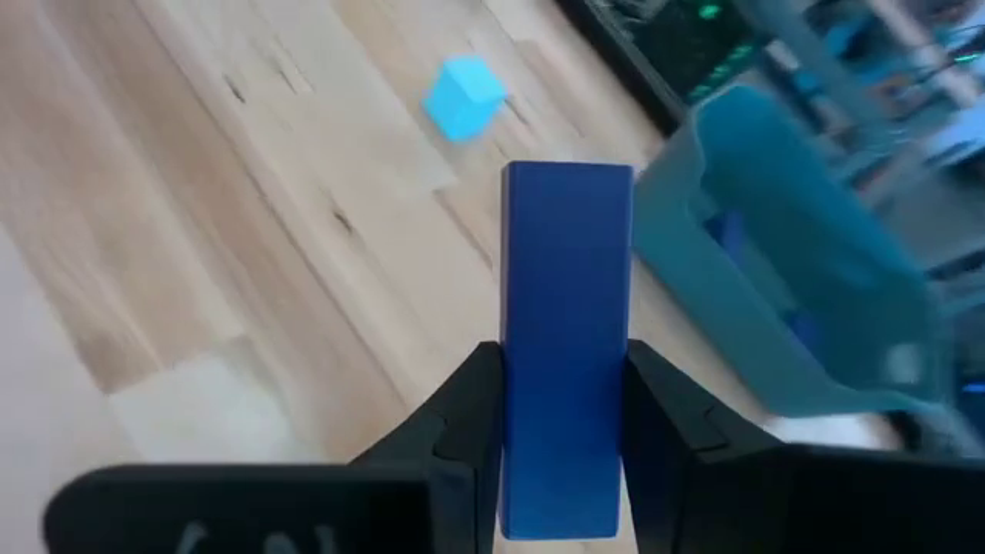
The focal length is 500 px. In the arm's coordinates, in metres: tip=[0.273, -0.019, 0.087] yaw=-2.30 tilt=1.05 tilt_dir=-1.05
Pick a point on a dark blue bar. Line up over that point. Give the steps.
Dark blue bar: at (567, 370)
Going straight down, the gripper lands at: (548, 365)
Gap right in the picture ≈ -0.005 m, ignoring height (the point only appears right of the landing spot because of the viewpoint)
Gap up in the picture ≈ -0.009 m
Picture right, in the arm's axes = (cos(yaw), sin(yaw)) = (cos(-2.30), sin(-2.30)) = (-0.666, -0.746)
Picture up, in the arm's axes = (-sin(yaw), cos(yaw)) = (0.746, -0.666)
Move = gap right × picture right + gap up × picture up = -0.005 × (-0.666, -0.746) + (-0.009) × (0.746, -0.666) = (-0.003, 0.010) m
Target = tip + move = (0.273, -0.019) + (-0.003, 0.010) = (0.270, -0.009) m
Distance to move = √((-0.003)² + 0.010²) = 0.010 m
Lined up to begin with (within 0.02 m)? 0.010 < 0.02, so yes
